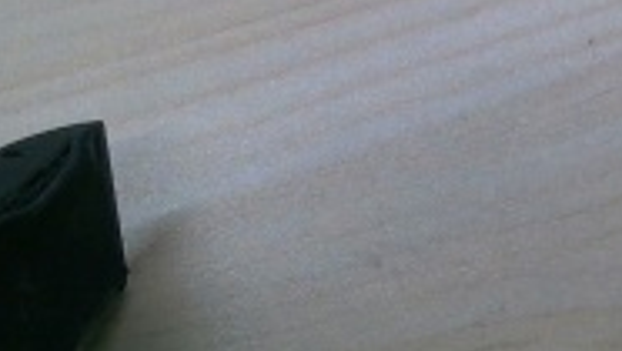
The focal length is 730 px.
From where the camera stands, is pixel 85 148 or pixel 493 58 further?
pixel 493 58

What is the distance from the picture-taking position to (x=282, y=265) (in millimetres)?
100

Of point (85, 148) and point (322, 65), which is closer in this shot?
point (85, 148)

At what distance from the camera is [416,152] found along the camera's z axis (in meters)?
0.103

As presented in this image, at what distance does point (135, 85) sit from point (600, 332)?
75mm

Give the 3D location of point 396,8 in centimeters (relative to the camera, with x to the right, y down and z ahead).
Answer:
(1.4, -2.6, 11.2)

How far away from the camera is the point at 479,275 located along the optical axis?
0.095 meters

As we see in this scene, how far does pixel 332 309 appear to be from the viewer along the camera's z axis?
97 millimetres

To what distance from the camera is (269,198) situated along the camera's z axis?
10.4cm

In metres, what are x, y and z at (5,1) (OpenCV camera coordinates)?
(-0.049, -0.028, 0.122)

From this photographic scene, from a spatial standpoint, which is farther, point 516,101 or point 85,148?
point 516,101

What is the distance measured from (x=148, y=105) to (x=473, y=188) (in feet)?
0.162

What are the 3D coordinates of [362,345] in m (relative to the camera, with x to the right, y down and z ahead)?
(0.007, 0.022, 0.094)

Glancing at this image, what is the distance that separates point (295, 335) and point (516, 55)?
0.052 metres

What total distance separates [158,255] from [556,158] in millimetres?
57

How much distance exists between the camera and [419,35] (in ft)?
0.362

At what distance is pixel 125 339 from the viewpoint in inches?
3.89

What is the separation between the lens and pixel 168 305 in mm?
100

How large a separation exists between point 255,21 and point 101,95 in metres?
0.026

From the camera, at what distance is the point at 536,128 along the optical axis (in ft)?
0.334
